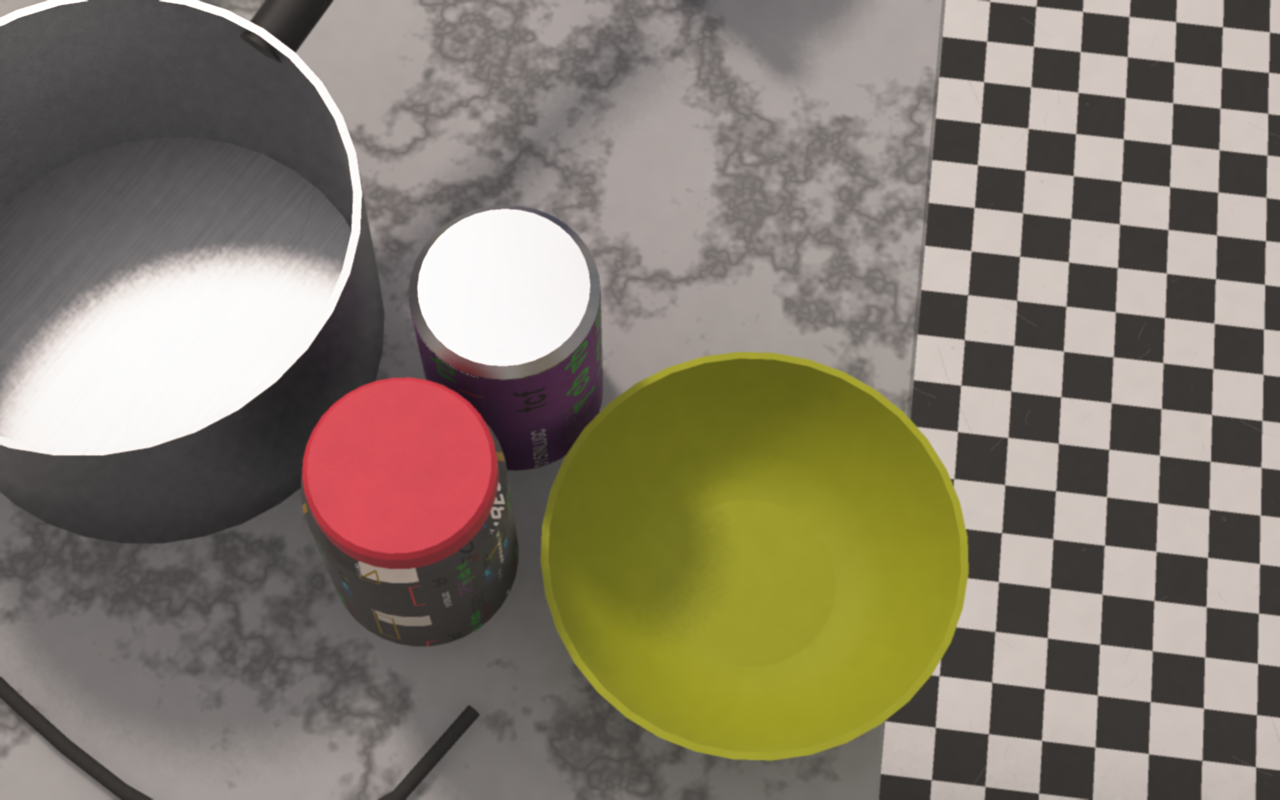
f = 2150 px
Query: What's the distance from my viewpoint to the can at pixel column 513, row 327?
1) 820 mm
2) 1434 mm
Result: 1
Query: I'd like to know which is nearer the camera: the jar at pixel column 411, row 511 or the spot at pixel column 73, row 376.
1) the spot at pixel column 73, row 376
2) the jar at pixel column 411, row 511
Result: 2
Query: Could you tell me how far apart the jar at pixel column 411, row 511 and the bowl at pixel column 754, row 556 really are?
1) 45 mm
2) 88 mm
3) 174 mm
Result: 3
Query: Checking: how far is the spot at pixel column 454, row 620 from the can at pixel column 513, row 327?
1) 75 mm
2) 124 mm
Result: 2
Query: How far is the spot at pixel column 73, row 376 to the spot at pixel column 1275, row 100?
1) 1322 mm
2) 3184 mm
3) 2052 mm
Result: 1
